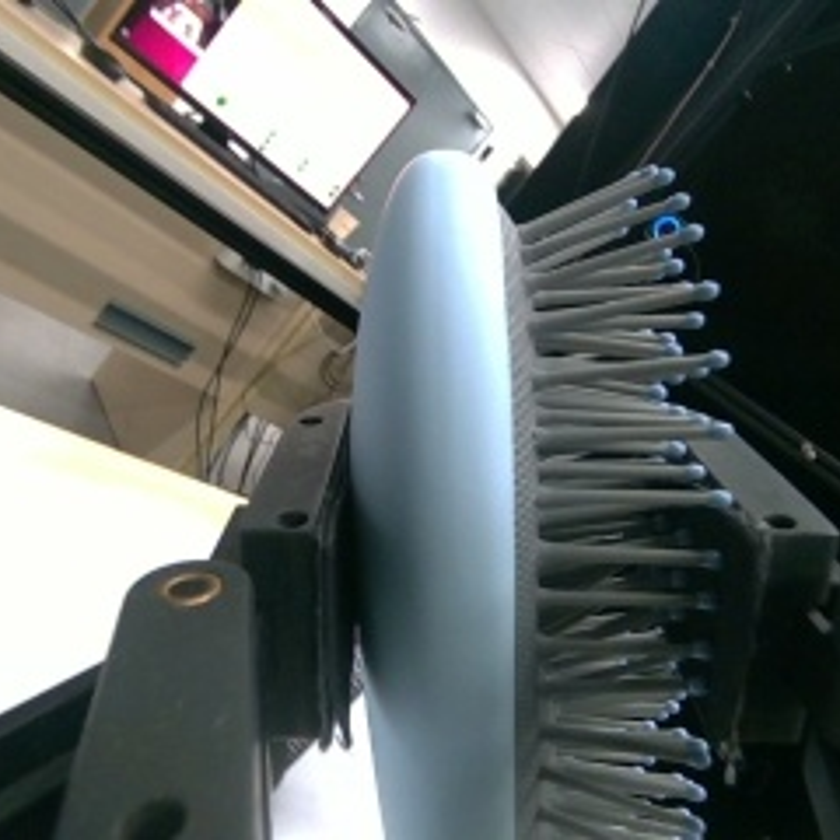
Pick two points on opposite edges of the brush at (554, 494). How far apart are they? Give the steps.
Actual size ≈ 4.1 cm
Opposite edges: (355, 498), (726, 492)
Size in pixels = √((726 - 355)² + (498 - 492)²) = 371 px
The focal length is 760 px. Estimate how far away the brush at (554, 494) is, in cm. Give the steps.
Distance from the camera = focal length × actual size / size in pixels = 760 × 4.1 / 371 = 8.4 cm
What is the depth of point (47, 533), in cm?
37.8
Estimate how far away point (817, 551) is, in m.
0.077
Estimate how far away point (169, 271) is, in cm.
150.1
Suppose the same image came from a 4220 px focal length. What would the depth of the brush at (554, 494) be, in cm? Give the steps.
Distance from the camera = focal length × actual size / size in pixels = 4220 × 4.1 / 371 = 46.6 cm
